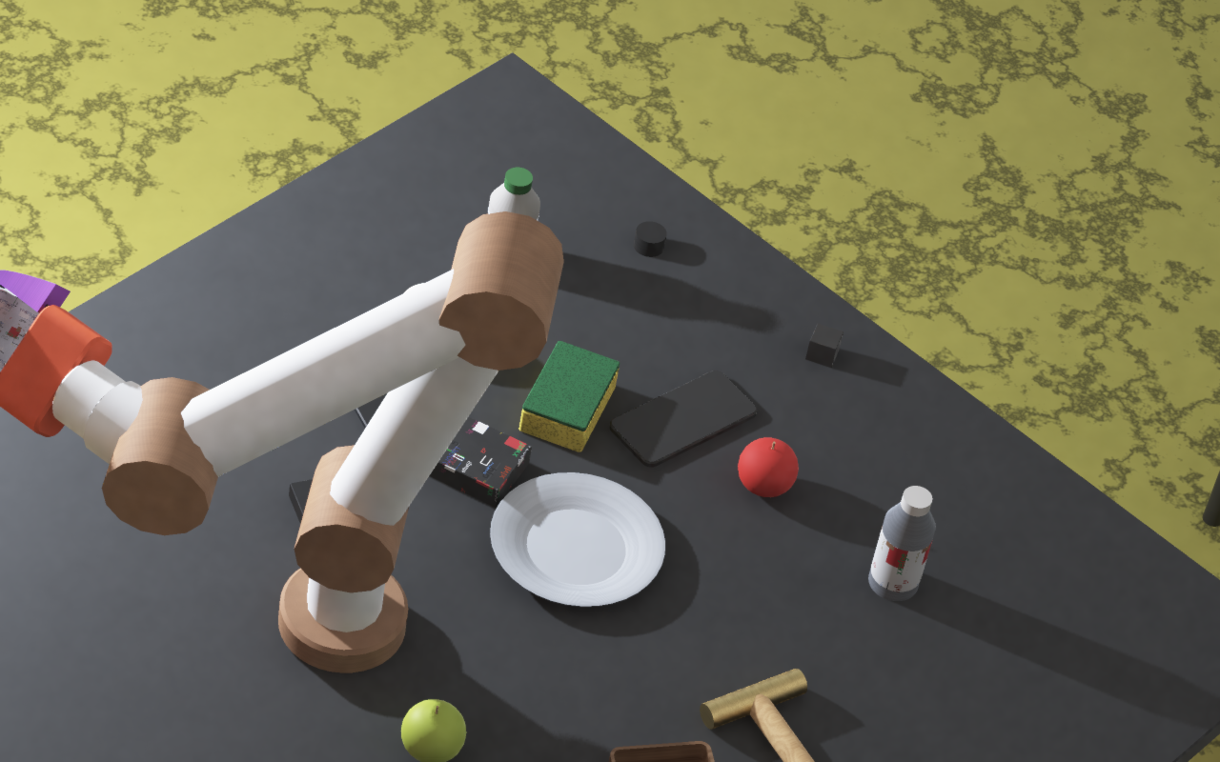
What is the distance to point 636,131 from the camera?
17.494 feet

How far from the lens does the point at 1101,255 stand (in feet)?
17.311

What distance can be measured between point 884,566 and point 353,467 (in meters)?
0.604

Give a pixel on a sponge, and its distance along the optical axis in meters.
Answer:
[569, 396], 3.772 meters

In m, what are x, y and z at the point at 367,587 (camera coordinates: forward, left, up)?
(3.441, 0.233, -0.198)

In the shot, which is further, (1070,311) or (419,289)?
(1070,311)

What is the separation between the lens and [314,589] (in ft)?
11.487

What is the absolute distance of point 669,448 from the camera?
12.410ft

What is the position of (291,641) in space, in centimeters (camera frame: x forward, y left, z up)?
(352.5, 31.4, -25.7)

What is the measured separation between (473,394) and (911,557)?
59.2 cm

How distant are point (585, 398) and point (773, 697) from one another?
415 millimetres

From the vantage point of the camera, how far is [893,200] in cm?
530.1

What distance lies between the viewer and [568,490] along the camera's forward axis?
371.8 centimetres

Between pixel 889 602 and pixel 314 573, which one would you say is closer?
pixel 314 573

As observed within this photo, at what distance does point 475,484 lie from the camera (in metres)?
3.695

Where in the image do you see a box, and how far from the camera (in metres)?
(482, 462), 3.707 metres

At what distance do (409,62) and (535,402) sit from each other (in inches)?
67.10

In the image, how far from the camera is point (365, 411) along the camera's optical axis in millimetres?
3763
